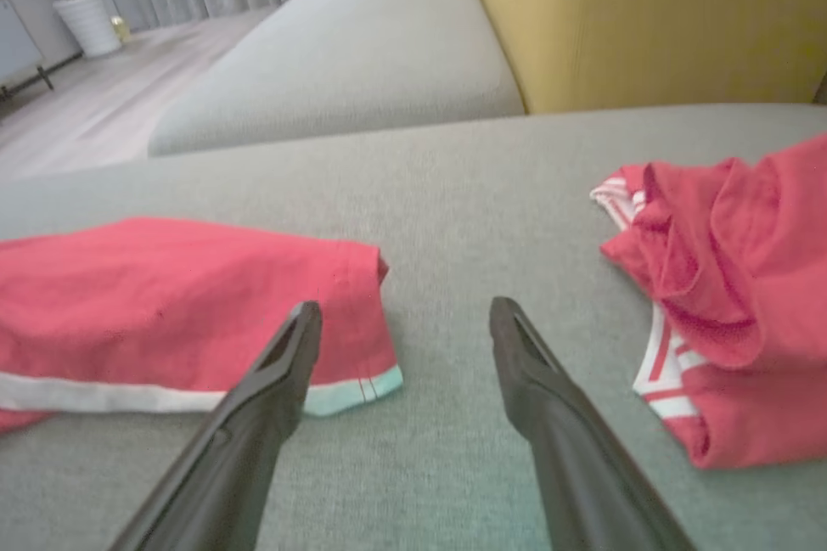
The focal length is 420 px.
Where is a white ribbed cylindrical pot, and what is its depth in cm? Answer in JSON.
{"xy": [86, 24], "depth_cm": 272.0}
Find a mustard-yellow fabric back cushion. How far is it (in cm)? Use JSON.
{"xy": [663, 16], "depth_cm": 40.4}
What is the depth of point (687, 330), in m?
0.160
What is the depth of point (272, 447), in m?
0.078
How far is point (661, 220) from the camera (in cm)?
18.8
